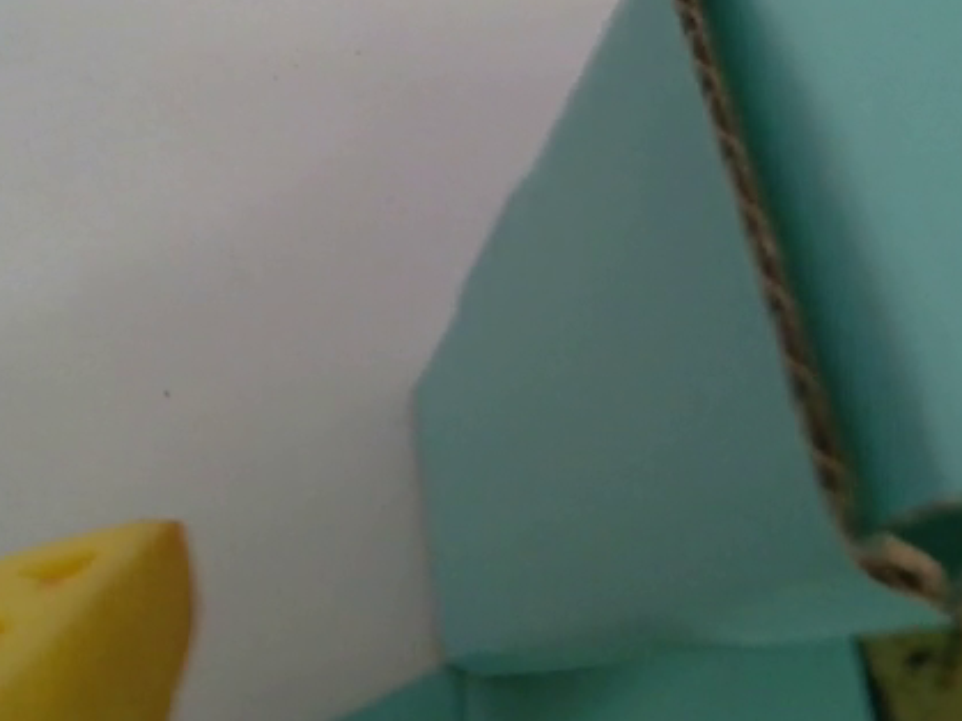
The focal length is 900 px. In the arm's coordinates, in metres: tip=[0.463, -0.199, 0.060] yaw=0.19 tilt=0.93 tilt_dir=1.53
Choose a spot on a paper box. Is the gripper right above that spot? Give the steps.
Paper box: at (857, 292)
Going straight down, the gripper lands at: (525, 564)
Error right in the image ≈ 0.004 m
Error up in the image ≈ 0.011 m
Image right, in the arm's axes = (cos(yaw), sin(yaw)) = (cos(0.19), sin(0.19)) = (0.982, 0.189)
Image up, in the arm's axes = (-sin(yaw), cos(yaw)) = (-0.189, 0.982)
Move = error right * image right + error up * image up = 0.004 * (0.982, 0.189) + 0.011 * (-0.189, 0.982) = (0.002, 0.012) m
Goal = tip + move = (0.463, -0.199) + (0.002, 0.012) = (0.465, -0.187) m
Distance to move = sqrt(0.002^2 + 0.012^2) = 0.012 m
Lined up (within 0.02 m)? 0.012 < 0.02, so yes
